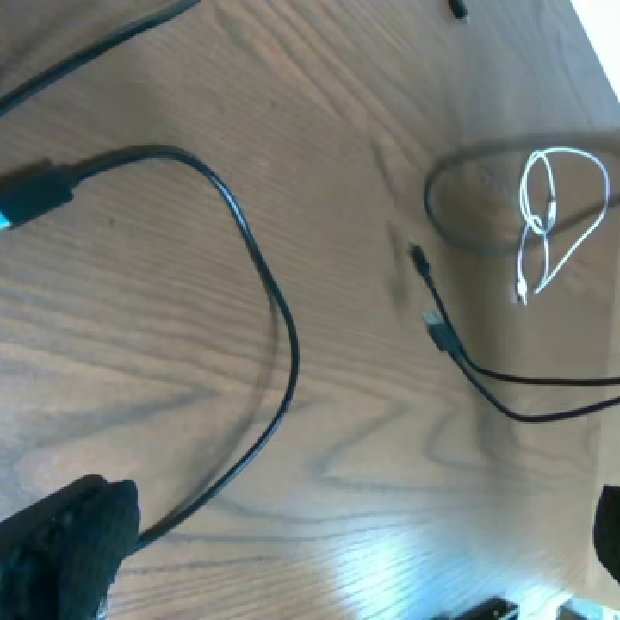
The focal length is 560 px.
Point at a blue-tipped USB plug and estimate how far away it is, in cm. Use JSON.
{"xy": [28, 197], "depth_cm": 21.2}
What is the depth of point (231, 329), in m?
0.30
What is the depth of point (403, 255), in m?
0.43
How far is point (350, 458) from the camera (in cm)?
39.2
